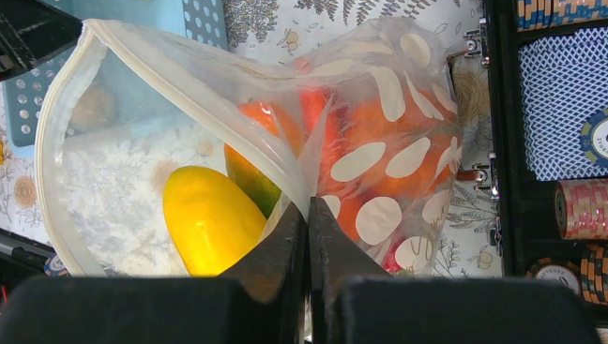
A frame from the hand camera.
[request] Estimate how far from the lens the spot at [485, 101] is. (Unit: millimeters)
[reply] 310 mm
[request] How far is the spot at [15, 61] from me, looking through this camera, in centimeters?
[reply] 27.9 cm
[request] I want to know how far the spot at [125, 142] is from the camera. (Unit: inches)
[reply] 8.9 in
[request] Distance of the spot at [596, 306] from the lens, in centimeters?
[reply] 26.4 cm
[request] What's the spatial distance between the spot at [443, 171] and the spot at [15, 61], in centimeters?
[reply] 30.4 cm
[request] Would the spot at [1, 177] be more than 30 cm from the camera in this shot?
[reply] yep
